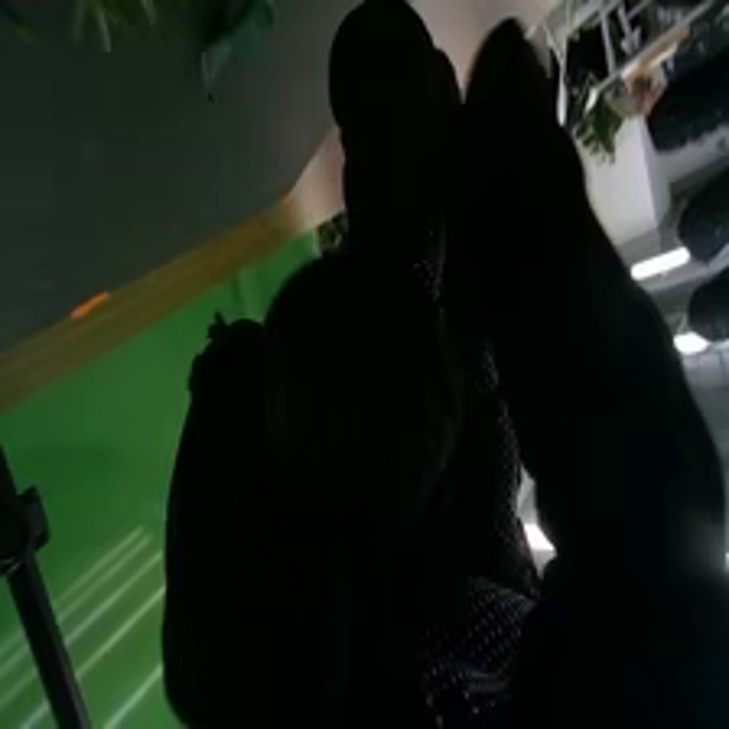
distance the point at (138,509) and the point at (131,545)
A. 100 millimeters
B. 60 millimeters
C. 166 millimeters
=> B.
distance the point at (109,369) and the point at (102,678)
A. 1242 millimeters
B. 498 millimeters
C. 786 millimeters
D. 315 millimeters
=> B.
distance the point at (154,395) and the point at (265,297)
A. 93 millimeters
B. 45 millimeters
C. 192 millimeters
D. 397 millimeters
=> D.
